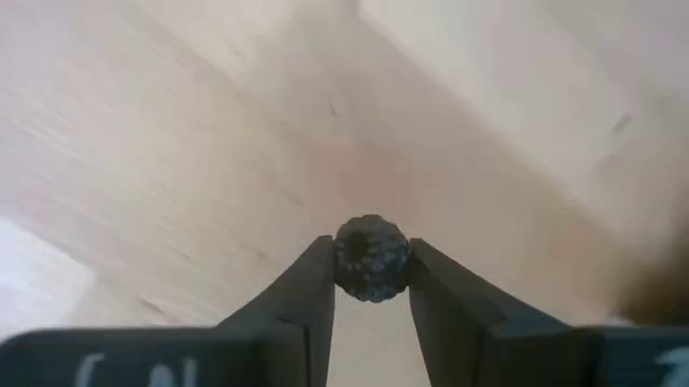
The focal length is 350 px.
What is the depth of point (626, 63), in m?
0.125
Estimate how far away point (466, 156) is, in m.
0.129
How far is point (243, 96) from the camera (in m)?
0.124
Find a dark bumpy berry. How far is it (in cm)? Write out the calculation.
Location: (370, 258)
Edge pixels: (372, 214), (372, 302)
Span in pixels = 302 - 214 = 88 px
True span: about 2.5 cm
Distance = focal length * true span / span in pixels = 350 * 2.5 / 88 = 9.9 cm
